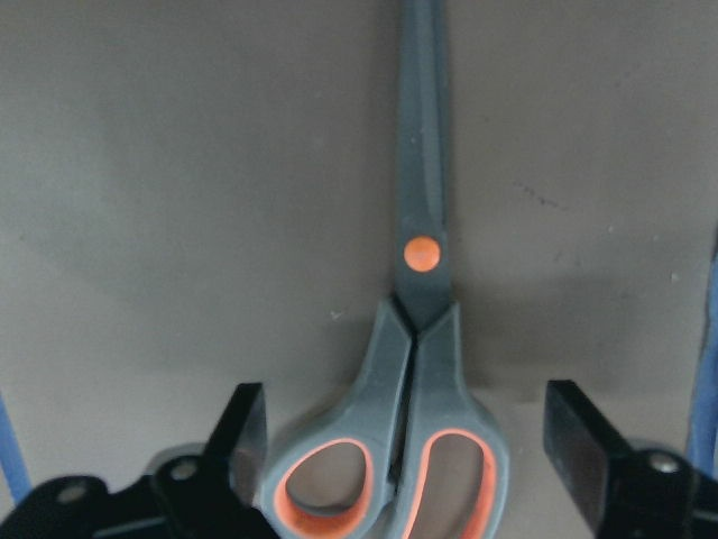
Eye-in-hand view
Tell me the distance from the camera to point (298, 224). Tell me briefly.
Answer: Point (298, 224) appears at a camera distance of 6.0 inches.
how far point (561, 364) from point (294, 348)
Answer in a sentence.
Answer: A straight line from point (561, 364) to point (294, 348) would be 3.2 inches long.
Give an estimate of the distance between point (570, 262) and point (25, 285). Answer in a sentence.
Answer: Taking depth into account, point (570, 262) and point (25, 285) are 6.7 inches apart.
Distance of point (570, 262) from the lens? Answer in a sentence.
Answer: From the look of it, point (570, 262) is 5.9 inches from the camera.
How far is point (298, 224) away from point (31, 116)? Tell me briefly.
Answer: As the crow flies, point (298, 224) to point (31, 116) is 3.3 inches.
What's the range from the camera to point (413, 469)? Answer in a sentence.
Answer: The estimated depth of point (413, 469) from the camera is 6.5 inches.
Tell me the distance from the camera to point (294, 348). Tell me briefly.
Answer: The scene depth at point (294, 348) is 6.5 inches.
